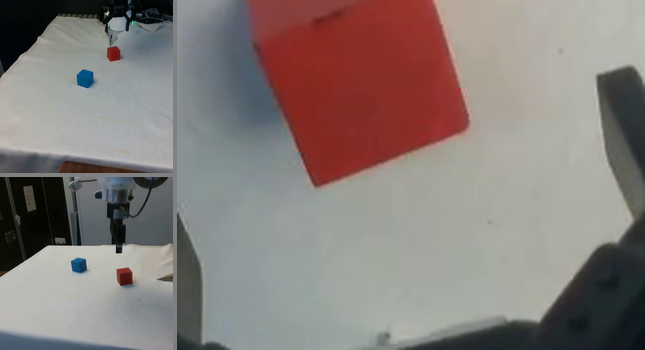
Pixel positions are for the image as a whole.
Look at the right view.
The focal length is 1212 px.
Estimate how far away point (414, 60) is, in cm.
33.2
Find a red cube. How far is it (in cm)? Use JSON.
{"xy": [356, 49], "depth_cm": 33.0}
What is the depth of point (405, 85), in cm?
33.6
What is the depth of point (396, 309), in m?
0.444
